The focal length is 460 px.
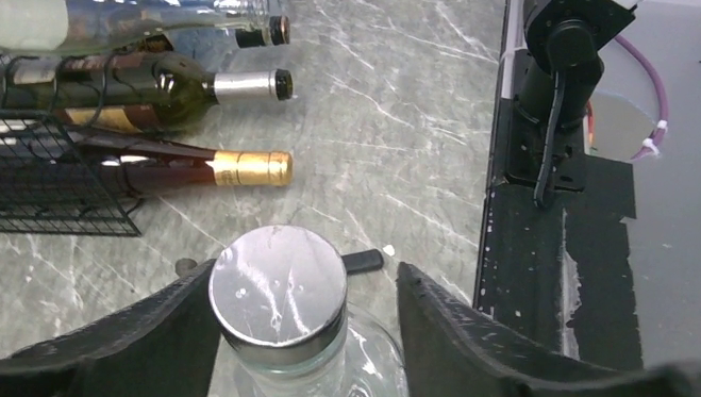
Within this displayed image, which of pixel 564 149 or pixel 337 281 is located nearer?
pixel 337 281

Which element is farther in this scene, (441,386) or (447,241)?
(447,241)

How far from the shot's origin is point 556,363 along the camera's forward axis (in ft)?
0.245

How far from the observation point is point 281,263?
4.27 inches

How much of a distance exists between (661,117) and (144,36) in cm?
49.8

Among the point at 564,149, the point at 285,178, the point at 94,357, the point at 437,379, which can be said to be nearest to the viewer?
the point at 94,357

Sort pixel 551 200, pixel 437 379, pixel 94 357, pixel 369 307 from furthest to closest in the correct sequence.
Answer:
pixel 551 200, pixel 369 307, pixel 437 379, pixel 94 357

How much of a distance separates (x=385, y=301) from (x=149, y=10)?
11.76 inches

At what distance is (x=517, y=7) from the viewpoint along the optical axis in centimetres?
61.2

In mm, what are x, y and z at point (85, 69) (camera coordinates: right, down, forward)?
(-245, -119, 415)

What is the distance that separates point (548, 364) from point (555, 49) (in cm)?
36.0

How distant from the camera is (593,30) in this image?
0.369 metres

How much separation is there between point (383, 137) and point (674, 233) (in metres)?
0.268

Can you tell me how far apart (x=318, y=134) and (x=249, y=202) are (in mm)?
106

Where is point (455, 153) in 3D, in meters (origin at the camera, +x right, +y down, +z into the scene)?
(0.103, -0.043, 0.457)

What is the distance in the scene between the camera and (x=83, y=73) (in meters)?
0.415

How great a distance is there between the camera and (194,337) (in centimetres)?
10.4

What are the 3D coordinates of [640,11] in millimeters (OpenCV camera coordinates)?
(366, -236, 601)

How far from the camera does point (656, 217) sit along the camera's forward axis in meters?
0.405

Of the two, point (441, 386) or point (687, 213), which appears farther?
point (687, 213)

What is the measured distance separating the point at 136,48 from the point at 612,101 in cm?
48.5

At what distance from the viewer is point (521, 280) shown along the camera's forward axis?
370mm

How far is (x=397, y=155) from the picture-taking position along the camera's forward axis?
0.454m
